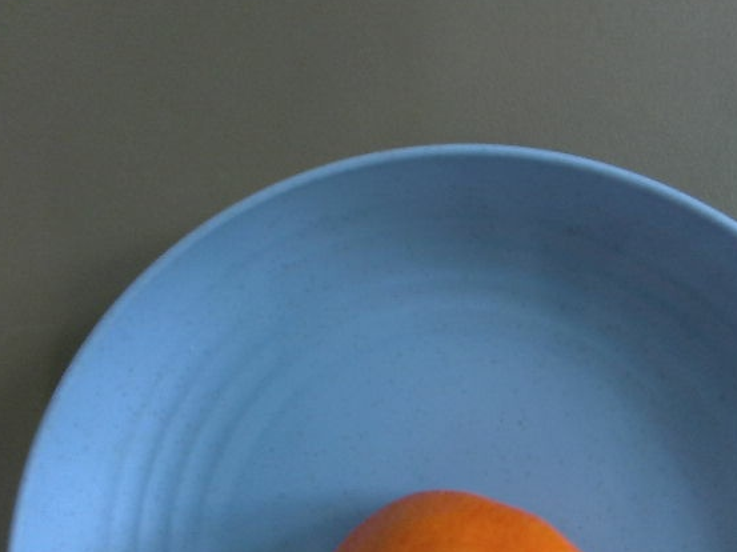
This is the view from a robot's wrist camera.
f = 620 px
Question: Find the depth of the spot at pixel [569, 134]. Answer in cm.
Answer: 17.6 centimetres

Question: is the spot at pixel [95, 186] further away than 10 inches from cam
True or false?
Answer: false

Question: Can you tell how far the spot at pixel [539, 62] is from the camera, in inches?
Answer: 7.0 inches

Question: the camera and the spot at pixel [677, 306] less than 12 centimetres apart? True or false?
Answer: false

